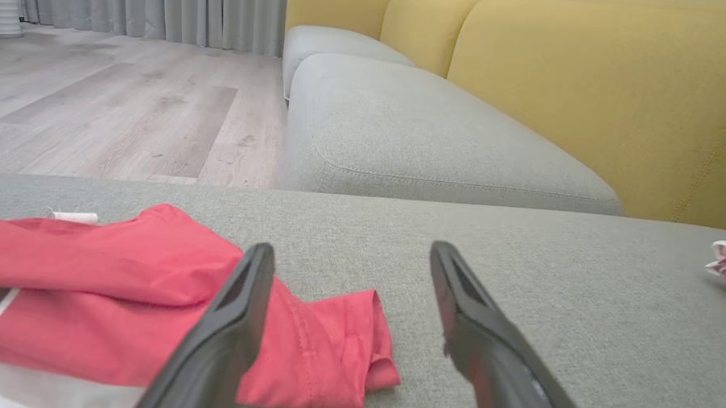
Operator: From where this photo was taken, how far away is point (x=15, y=84)? (in inches) Round it.
Robot: about 63 inches
Operator: What is the range offset of point (x=559, y=84) behind point (x=214, y=215)? (in inches) Round it.
Robot: about 26 inches
Operator: how far point (x=505, y=156) from point (x=559, y=84)
(in inches) Round it.
Robot: about 17 inches
Operator: Which is the more distant of point (x=505, y=156) and point (x=266, y=45)?
Robot: point (x=266, y=45)
Operator: Which is farther out, point (x=701, y=196) or point (x=17, y=284)?
Robot: point (x=701, y=196)
Operator: What distance separates point (x=214, y=215) from point (x=701, y=196)? (in inches) Round it.
Robot: about 30 inches
